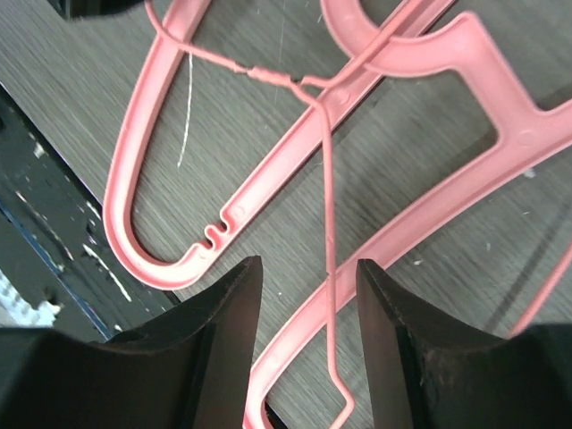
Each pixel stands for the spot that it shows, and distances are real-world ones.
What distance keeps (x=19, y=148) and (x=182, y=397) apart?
28.2 centimetres

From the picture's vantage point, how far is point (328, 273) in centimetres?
19.2

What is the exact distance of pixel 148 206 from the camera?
0.798 ft

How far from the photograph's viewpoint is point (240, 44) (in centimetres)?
20.3

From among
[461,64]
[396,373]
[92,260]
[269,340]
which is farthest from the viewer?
[92,260]

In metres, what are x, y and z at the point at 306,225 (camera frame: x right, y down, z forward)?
(0.011, 0.006, 0.204)

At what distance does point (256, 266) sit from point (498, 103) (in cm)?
11.7

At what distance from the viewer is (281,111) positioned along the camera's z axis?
7.88 inches

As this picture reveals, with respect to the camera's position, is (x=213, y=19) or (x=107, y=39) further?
(x=107, y=39)

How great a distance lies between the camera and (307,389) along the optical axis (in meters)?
0.220

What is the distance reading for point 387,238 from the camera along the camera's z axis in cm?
17.8

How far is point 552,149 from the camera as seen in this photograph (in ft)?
0.482

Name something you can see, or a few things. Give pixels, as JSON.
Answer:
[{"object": "thin pink wire hanger", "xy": [331, 224]}]

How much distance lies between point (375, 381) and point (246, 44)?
0.172 metres

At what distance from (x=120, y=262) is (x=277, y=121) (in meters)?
0.142

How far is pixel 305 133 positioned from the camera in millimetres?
190

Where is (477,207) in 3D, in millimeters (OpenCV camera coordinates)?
(88, -3, 171)

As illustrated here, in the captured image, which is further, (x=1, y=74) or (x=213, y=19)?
(x=1, y=74)
